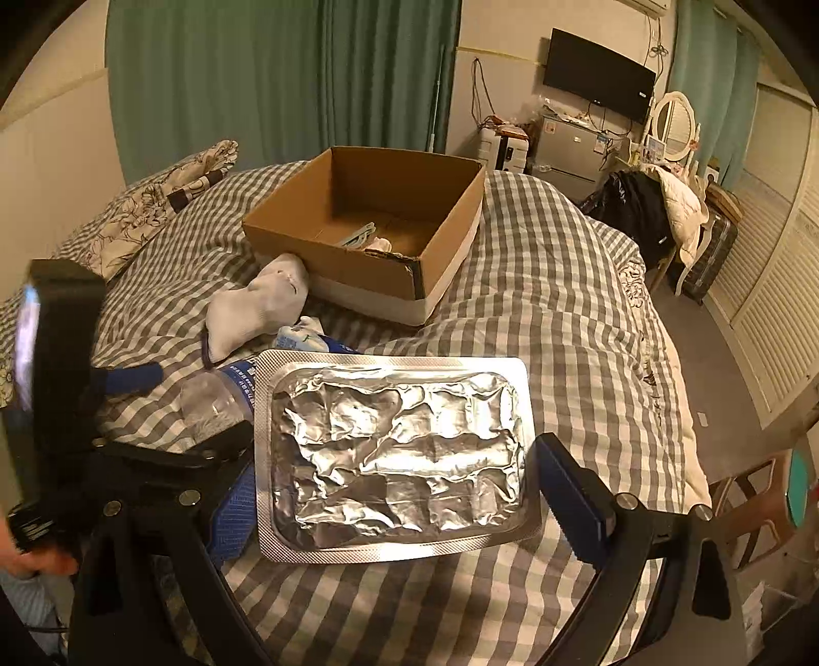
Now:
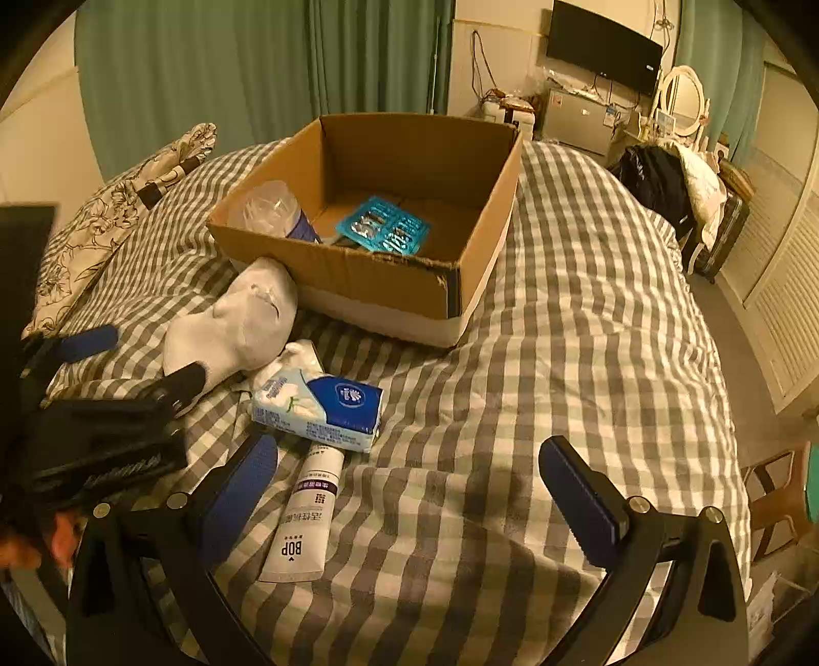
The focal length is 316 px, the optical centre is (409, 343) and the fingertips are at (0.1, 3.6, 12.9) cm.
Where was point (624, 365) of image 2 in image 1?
[545, 335]
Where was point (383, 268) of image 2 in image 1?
[370, 261]
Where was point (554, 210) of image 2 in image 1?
[512, 227]
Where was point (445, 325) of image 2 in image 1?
[414, 307]
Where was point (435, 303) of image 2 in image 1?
[405, 287]
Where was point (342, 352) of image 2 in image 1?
[338, 331]
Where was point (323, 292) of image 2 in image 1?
[328, 280]
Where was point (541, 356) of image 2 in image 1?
[479, 328]
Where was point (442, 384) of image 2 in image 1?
[407, 349]
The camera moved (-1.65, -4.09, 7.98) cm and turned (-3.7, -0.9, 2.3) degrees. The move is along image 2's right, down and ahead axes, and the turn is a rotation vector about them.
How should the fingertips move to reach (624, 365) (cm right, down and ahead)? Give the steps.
Same point in image 1: (545, 335)
Lens distortion: too large to triangulate
Depth by eye ~ 16.1 cm
Right of the camera ~ 13.2 cm
Down from the camera ~ 1.3 cm
From the fingertips = (right, down, depth) - fingertips = (13.2, 1.3, 16.1) - (0.1, 3.6, 12.9) = (13.1, -2.3, 3.2) cm
Would the fingertips close on that exact spot? no
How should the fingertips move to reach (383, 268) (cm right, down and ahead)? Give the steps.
Same point in image 1: (370, 261)
Lens distortion: too large to triangulate
Depth by eye ~ 16.9 cm
Right of the camera = (x - centre x) * depth / focal length = (383 - 409) * 16.9 / 316 = -1.4 cm
Down from the camera = (y - centre y) * depth / focal length = (268 - 343) * 16.9 / 316 = -4.0 cm
From the fingertips = (right, down, depth) - fingertips = (-1.4, -4.0, 16.9) - (0.1, 3.6, 12.9) = (-1.5, -7.6, 4.0) cm
Would the fingertips close on that exact spot? no
